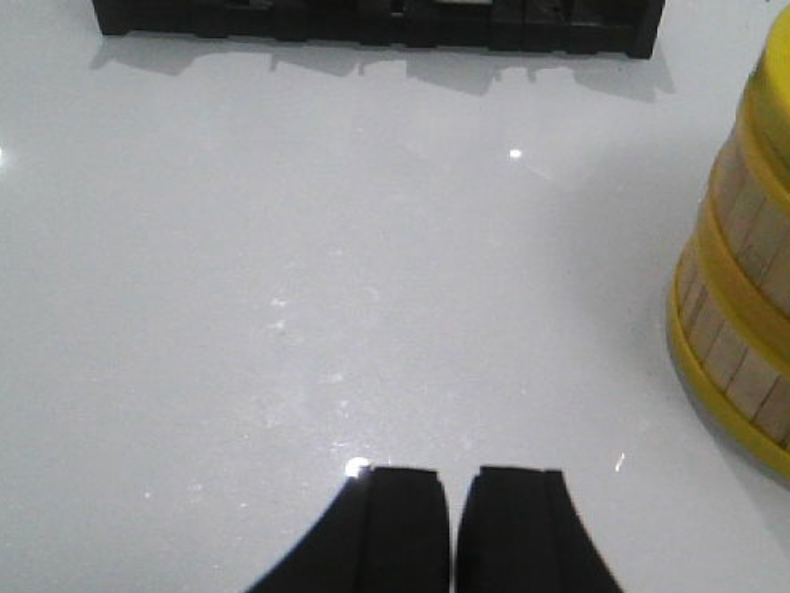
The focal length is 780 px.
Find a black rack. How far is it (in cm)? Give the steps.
Pixel: (491, 27)
Endpoints: (101, 29), (656, 29)
Size in the image = 656 - 101 = 555 px
Physical size: about 40.0 cm
Depth = focal length * physical size / size in the image = 780 * 40.0 / 555 = 56.2 cm
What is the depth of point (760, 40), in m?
0.617
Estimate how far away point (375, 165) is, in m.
0.493
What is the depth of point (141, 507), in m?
0.334
